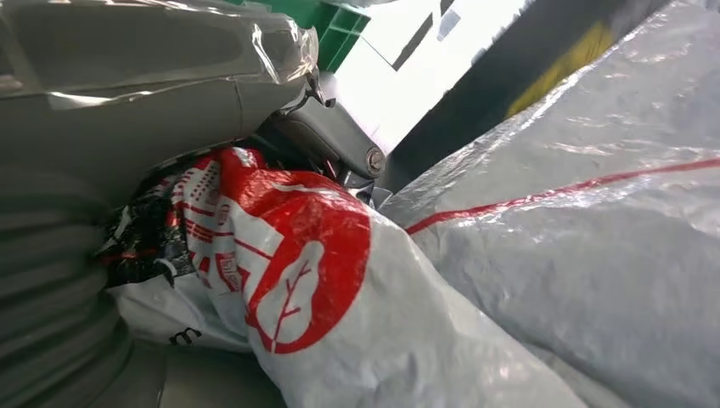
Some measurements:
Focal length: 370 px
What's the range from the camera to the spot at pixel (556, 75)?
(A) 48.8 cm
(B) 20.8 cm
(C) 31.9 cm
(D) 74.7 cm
C
